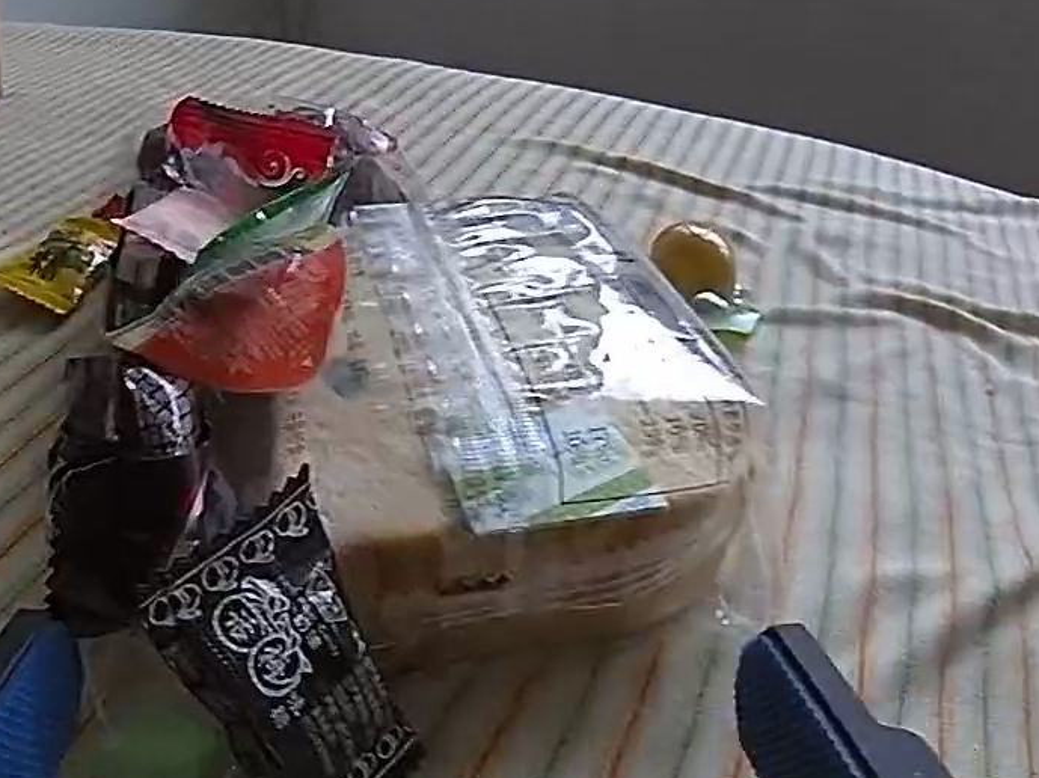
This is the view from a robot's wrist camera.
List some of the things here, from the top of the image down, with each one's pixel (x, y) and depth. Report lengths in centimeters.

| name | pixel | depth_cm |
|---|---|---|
| red snack packet | [275, 151] | 20.0 |
| small yellow fruit | [694, 258] | 23.5 |
| red snack packet | [267, 323] | 13.1 |
| packaged sliced bread | [511, 431] | 13.5 |
| black candy wrapper | [128, 459] | 10.9 |

